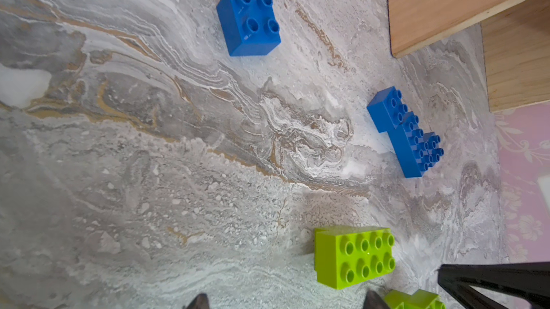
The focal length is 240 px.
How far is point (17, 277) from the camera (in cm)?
9.8
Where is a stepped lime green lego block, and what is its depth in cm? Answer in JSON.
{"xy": [353, 257], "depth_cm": 16.4}
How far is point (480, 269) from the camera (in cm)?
19.6
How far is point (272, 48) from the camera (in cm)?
17.2
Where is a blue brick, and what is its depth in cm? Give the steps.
Location: (245, 7)
Edge pixels: (221, 27), (274, 14)
Apparent span = √((274 − 221)² + (27 − 14)²) = 55 px
Actual span ≈ 3.6 cm
Distance = focal length × actual span ÷ apparent span = 240 × 3.6 ÷ 55 = 15.7 cm
